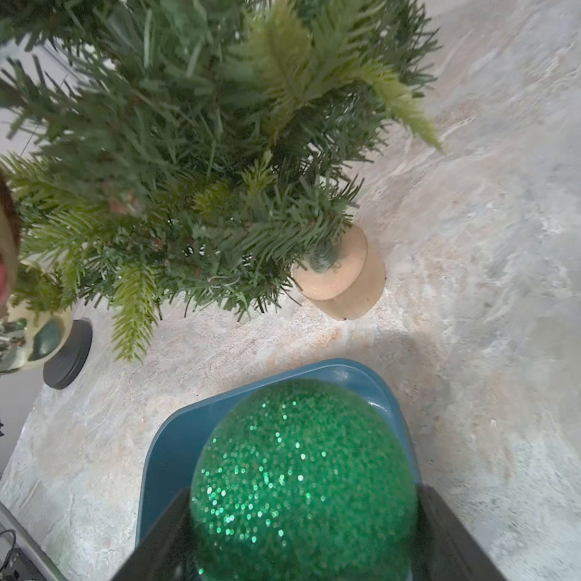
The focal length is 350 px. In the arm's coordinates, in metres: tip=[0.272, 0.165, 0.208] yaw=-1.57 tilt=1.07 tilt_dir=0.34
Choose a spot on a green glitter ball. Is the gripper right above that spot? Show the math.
Green glitter ball: pixel (304, 485)
Spot straight below the gripper: (304, 502)
Error right in the picture ≈ 0.011 m
Error up in the picture ≈ 0.002 m
Picture right, in the arm's axes = (cos(yaw), sin(yaw)) = (cos(-1.57), sin(-1.57)) = (0.001, -1.000)
Picture up, in the arm's axes = (-sin(yaw), cos(yaw)) = (1.000, 0.001)
Move = error right × picture right + error up × picture up = 0.011 × (0.001, -1.000) + 0.002 × (1.000, 0.001) = (0.002, -0.011) m
Target = tip + move = (0.272, 0.165) + (0.002, -0.011) = (0.274, 0.154) m
Length of the move = √(0.002² + (-0.011)²) = 0.011 m
Lined up (within 0.02 m)? 0.011 < 0.02, so yes
